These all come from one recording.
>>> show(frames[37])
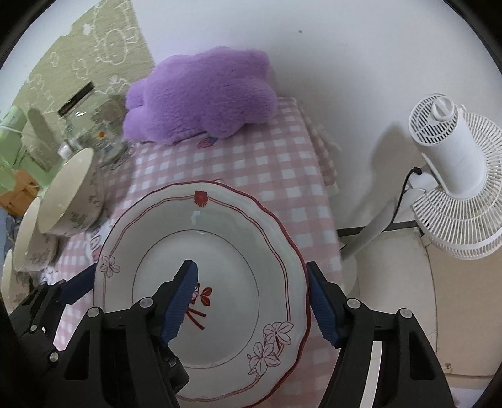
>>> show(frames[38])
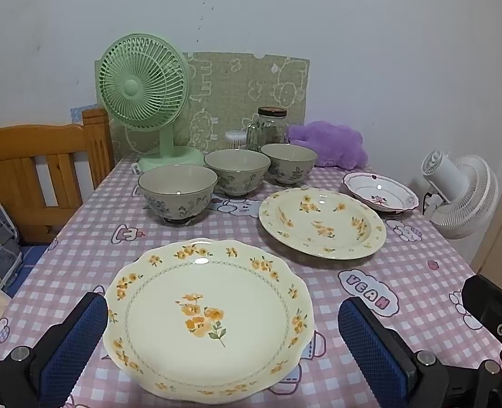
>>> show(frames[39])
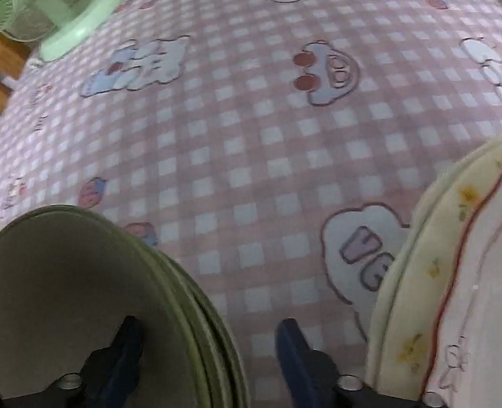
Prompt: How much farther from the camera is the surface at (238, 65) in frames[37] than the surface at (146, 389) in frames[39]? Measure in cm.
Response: 7.7 cm.

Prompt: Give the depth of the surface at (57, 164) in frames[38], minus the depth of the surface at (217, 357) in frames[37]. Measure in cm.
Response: 59.5 cm.

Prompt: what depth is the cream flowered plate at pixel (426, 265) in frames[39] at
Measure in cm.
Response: ~9.6 cm.

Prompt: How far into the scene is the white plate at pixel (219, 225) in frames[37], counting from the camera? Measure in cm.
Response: ~14.2 cm.

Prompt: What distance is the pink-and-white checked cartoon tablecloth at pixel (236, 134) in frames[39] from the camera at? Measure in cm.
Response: ~19.0 cm.

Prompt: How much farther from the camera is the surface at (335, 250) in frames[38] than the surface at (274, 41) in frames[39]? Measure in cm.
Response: 13.2 cm.

